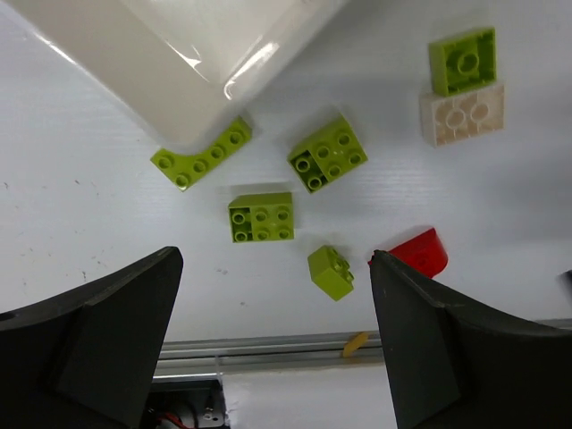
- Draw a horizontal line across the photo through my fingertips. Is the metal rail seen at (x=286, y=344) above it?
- no
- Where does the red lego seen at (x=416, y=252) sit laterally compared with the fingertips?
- right 11.0 centimetres
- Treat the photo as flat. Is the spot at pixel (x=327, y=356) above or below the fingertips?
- below
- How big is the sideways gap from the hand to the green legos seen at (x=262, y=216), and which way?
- left 1.2 centimetres
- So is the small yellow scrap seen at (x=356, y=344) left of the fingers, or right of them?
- right
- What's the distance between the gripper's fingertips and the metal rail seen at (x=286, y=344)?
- 23.2 centimetres
